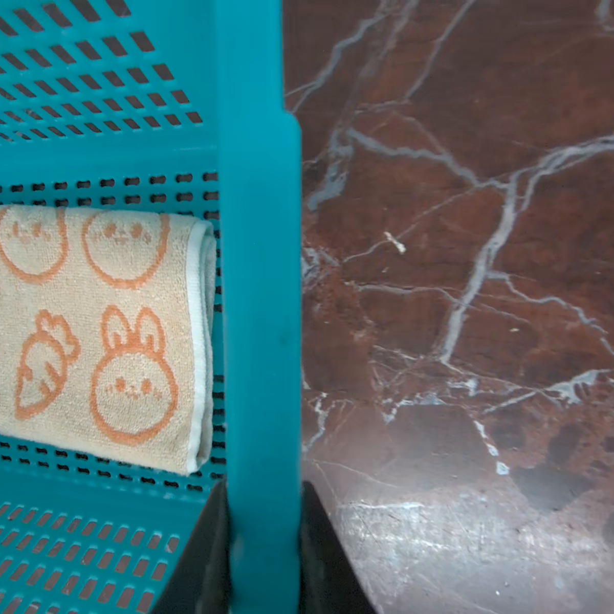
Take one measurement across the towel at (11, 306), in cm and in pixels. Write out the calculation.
Actual span ≈ 12.1 cm
Endpoints: (6, 434), (16, 205)
Span in the image = sqrt((16 - 6)^2 + (434 - 205)^2) = 229 px
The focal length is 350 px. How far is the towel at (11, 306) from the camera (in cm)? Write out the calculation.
Depth = focal length * actual span / span in the image = 350 * 12.1 / 229 = 18.5 cm
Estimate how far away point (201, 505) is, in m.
0.197
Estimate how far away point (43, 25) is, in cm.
11.1
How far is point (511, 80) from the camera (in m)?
0.144
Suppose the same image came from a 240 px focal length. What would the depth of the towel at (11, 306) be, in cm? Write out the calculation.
Depth = focal length * actual span / span in the image = 240 * 12.1 / 229 = 12.7 cm
